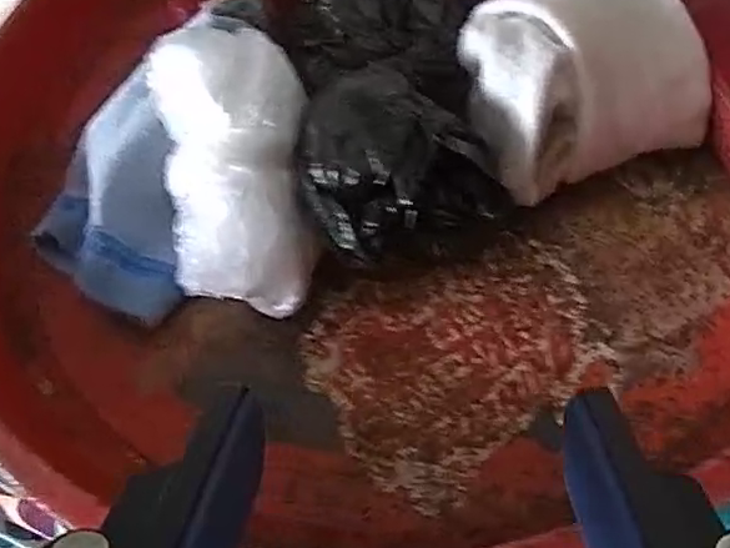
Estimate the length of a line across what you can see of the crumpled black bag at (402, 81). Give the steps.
Physical span ≈ 4.4 cm
Edge pixels: (308, 94), (470, 73)
Span in the image = sqrt((470 - 308)^2 + (94 - 73)^2) = 163 px
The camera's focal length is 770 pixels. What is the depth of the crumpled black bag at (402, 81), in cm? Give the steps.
Depth = focal length * physical span / span in the image = 770 * 4.4 / 163 = 20.8 cm
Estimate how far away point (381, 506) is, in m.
0.172
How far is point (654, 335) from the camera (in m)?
0.189
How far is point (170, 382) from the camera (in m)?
0.202
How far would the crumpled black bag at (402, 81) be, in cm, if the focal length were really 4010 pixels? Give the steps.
Depth = focal length * physical span / span in the image = 4010 * 4.4 / 163 = 108.2 cm
